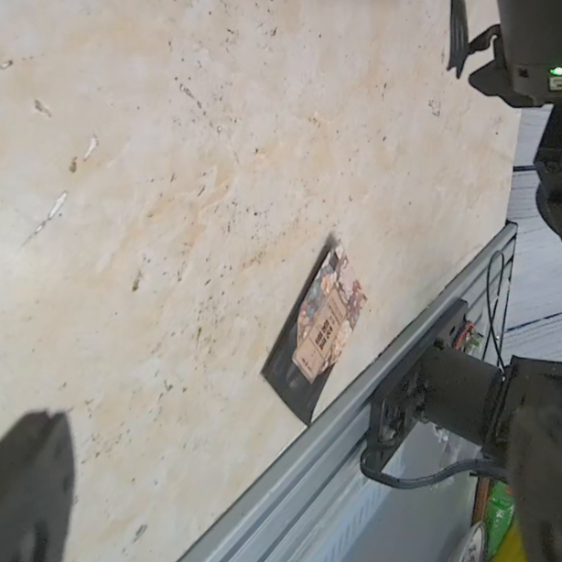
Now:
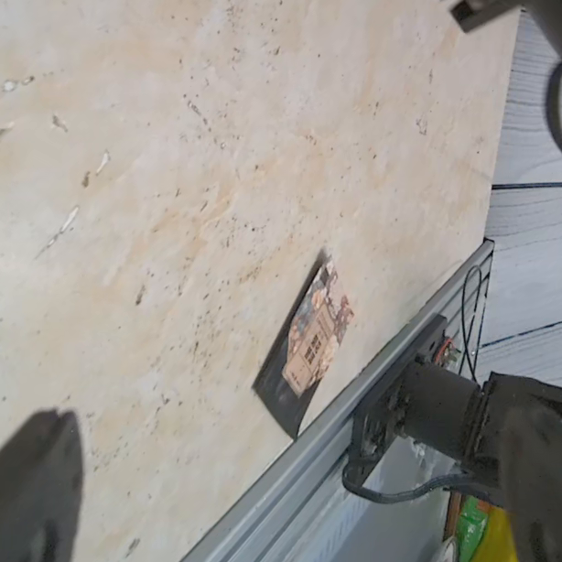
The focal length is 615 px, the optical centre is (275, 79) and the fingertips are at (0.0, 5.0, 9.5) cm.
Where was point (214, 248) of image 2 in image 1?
[215, 233]
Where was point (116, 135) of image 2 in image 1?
[104, 120]
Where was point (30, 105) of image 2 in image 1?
[10, 90]
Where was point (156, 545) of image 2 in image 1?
[165, 531]
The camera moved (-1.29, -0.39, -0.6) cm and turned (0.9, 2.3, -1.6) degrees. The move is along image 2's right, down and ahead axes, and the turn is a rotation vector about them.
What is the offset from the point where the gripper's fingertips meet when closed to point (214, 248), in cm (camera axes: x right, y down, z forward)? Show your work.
Same point in image 1: (215, 233)
Lens distortion: small
With the camera's turn undone = (215, 233) rotated by (-0.9, -2.3, 1.6) degrees = (185, 242)
Shift in x = 185 − 214 = -29 px
Pixels from centre = 185 − 275 = -90 px
Depth = (focal length × move right − pixels from centre × move ahead) / shift = (615 × (-1.29) − (-90) × (-0.6)) / (-29) = (-793.35 − 54) / (-29) = -847.35 / (-29) = 29.2 cm
Right of the camera ≈ -2.9 cm
Down from the camera ≈ 7.5 cm
Offset = (right, down, depth) − fingertips = (-2.9, 7.5, 29.2) − (0.0, 5.0, 9.5) = (-2.9, 2.5, 19.7) cm
Between the fingers? no
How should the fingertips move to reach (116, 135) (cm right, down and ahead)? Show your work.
Same point in image 1: (104, 120)
Lens distortion: small
With the camera's turn undone = (104, 120) rotated by (-0.9, -2.3, 1.6) degrees = (76, 125)
Shift in x = 76 − 116 = -40 px
Pixels from centre = 76 − 275 = -199 px
Depth = (focal length × move right − pixels from centre × move ahead) / shift = (615 × (-1.29) − (-199) × (-0.6)) / (-40) = (-793.35 − 119.4) / (-40) = -912.75 / (-40) = 22.8 cm
Right of the camera = (x − centre x) × depth / focal length = (116 − 275) × 22.8 / 615 = -5.9 cm
Down from the camera = (y − centre y) × depth / focal length = (135 − 79) × 22.8 / 615 = 2.1 cm
Offset = (right, down, depth) − fingertips = (-5.9, 2.1, 22.8) − (0.0, 5.0, 9.5) = (-5.9, -2.9, 13.3) cm
Between the fingers? no
